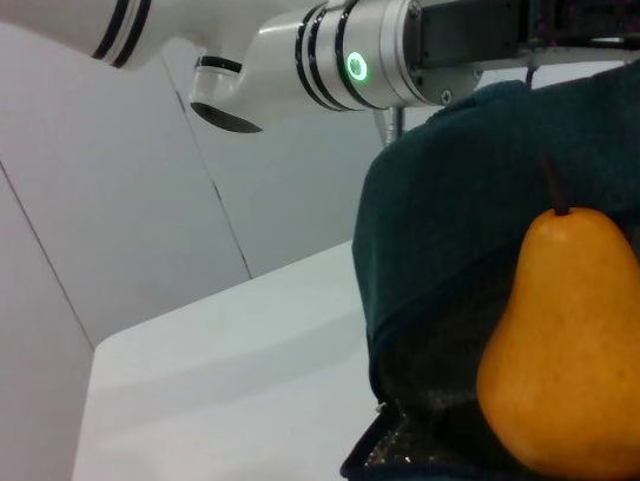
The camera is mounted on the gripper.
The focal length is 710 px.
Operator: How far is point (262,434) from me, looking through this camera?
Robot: Estimated at 0.5 metres.
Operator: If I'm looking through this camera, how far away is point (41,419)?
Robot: Close to 1.4 metres.
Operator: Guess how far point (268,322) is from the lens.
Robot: 0.6 metres or so.
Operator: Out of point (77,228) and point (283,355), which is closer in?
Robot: The nearer one is point (283,355).
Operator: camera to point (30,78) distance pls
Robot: Looks like 1.2 metres.
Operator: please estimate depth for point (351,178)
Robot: It's roughly 1.3 metres from the lens.
